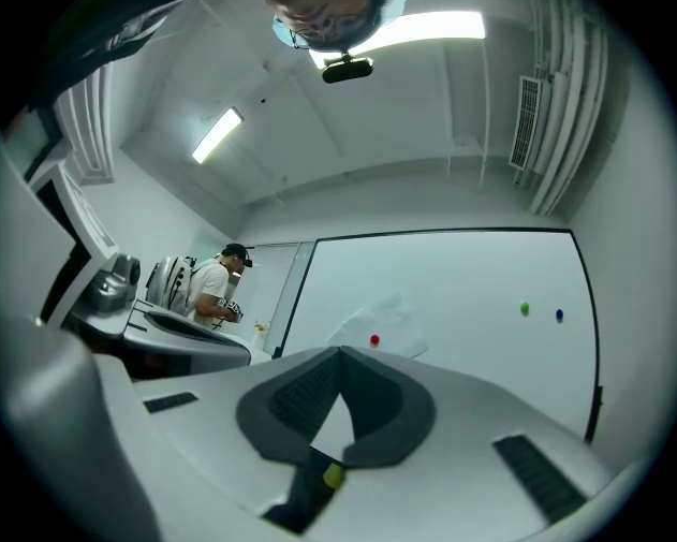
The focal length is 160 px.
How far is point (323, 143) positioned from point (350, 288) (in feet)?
6.653

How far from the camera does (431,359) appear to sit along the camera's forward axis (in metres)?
0.396

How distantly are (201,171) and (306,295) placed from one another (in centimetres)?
343.4

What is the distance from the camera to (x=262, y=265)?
2513 mm

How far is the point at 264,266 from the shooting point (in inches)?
97.17

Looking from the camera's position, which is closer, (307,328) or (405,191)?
(307,328)

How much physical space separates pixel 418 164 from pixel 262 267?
2.741m

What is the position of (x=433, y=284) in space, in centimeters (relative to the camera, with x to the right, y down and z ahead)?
(31.2, 4.7, 48.4)

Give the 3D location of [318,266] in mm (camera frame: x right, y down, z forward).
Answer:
(-96, -20, 752)

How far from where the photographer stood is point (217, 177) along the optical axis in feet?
8.074

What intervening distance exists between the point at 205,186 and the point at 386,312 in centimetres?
365.2

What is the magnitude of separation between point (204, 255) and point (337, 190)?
2.809m

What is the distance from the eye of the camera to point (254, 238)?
2914 mm

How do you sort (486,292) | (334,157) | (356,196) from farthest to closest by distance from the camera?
(356,196) > (334,157) > (486,292)

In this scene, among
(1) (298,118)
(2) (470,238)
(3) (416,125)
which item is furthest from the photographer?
(1) (298,118)

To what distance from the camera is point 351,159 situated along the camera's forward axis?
186.8 cm

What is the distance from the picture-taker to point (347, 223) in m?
2.050

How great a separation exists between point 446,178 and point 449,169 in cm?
13.2

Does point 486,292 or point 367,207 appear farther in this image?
point 367,207

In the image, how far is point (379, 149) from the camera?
166.3 cm

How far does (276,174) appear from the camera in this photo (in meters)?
2.291

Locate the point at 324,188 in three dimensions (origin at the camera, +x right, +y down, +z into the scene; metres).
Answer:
(-0.244, -1.433, 2.611)

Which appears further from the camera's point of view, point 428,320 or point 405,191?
point 405,191
